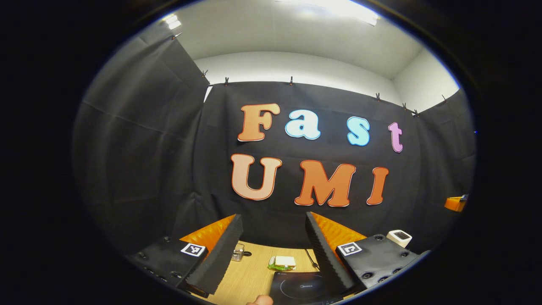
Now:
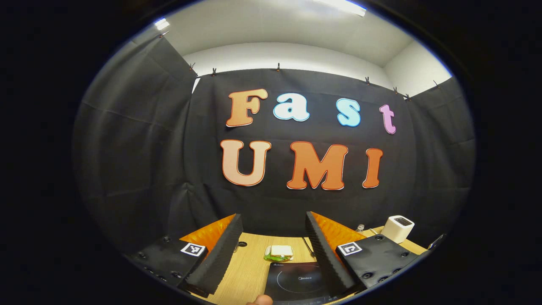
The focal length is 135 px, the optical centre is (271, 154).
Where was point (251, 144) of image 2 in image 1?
[262, 160]
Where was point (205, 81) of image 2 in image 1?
[217, 91]
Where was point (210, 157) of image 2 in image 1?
[219, 169]
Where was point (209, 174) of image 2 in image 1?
[217, 185]
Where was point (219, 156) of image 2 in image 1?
[229, 169]
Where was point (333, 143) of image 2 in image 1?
[341, 162]
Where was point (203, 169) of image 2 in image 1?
[211, 180]
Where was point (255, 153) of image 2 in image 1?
[265, 169]
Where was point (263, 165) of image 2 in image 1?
[272, 181]
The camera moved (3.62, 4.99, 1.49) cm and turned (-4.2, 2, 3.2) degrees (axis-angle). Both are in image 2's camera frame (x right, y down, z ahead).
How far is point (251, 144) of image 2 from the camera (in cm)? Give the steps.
Same point in image 1: (262, 160)
Lens distortion: small
With the camera's turn undone = (262, 160) rotated by (4.2, -2, -3.2) degrees = (257, 151)
Shift in y = 151 - 144 = 7 px, too small to triangulate
Depth ≈ 80.0 cm
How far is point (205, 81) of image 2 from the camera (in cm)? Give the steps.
Same point in image 1: (217, 91)
Lens distortion: too large to triangulate
Depth ≈ 88.1 cm
